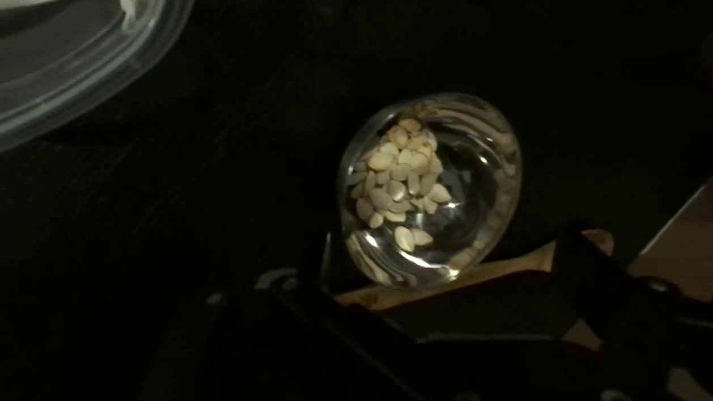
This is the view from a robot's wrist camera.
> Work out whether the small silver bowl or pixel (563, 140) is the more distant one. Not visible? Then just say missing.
pixel (563, 140)
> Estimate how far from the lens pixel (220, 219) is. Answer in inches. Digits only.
10.2
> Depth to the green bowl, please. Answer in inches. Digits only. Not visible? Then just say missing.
missing
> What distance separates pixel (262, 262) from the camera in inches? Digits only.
11.0
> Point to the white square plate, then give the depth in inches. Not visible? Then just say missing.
missing
